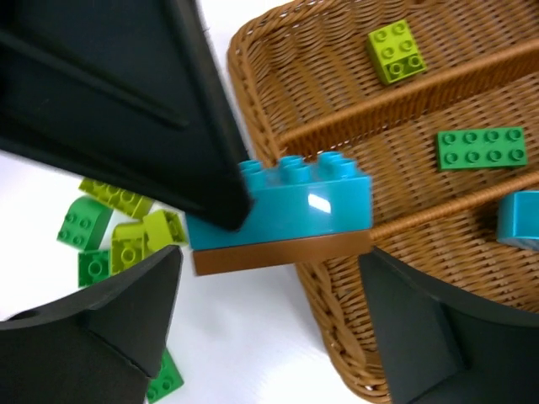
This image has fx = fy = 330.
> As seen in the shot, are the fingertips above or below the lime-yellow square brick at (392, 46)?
below
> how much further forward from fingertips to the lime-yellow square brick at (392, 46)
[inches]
7.6
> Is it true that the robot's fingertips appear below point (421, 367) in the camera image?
no
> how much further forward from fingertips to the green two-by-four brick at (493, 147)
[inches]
4.7
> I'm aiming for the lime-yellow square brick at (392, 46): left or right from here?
right
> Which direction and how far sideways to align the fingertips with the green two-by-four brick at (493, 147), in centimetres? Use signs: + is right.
+17.5
